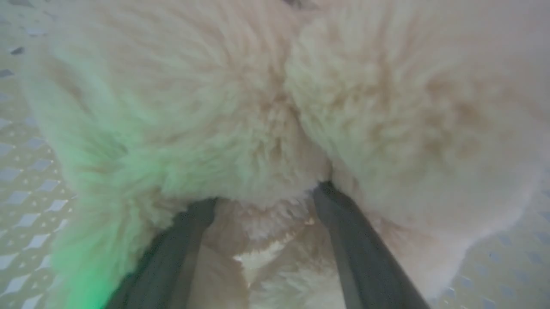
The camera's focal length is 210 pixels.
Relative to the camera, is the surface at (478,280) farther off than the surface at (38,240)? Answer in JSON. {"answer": true}
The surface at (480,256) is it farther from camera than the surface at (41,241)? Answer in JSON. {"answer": true}
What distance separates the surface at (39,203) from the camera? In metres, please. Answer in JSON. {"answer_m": 0.116}
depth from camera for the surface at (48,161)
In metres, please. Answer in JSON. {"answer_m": 0.123}
